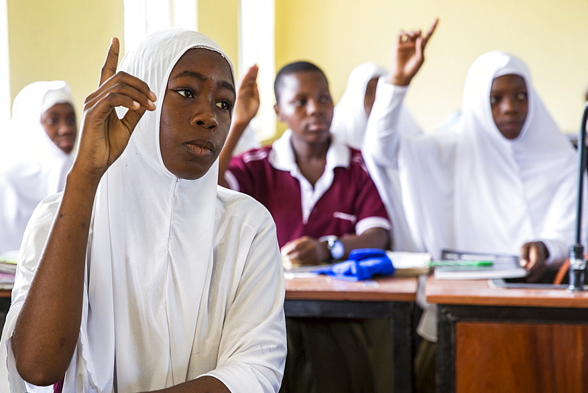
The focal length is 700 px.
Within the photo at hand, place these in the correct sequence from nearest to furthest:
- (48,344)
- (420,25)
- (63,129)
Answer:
(48,344) → (63,129) → (420,25)

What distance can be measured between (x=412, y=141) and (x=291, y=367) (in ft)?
4.29

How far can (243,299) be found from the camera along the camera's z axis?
130 centimetres

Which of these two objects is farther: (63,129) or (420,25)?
(420,25)

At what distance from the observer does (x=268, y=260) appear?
1350 millimetres

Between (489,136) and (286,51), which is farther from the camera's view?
(286,51)

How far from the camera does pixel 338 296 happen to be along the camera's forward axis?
2115 mm

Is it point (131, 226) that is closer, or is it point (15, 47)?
point (131, 226)

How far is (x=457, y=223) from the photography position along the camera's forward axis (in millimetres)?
3173

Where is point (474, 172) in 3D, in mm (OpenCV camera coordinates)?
(814, -107, 3168)

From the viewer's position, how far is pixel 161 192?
1288mm

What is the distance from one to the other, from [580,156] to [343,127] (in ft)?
7.82

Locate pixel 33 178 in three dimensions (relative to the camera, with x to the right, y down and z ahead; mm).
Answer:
(-1137, -80, 3017)

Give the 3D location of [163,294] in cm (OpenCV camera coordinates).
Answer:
(-24, 18, 126)

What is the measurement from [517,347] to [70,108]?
7.02ft

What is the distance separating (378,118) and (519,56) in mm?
4286

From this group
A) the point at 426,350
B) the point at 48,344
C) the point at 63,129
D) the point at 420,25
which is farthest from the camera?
the point at 420,25

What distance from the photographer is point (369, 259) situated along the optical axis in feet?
7.86

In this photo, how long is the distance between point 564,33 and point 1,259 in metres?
6.08

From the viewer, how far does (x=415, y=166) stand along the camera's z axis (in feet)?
10.6

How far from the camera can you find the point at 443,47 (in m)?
7.08

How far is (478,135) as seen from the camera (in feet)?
10.4

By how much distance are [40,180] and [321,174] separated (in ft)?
4.04
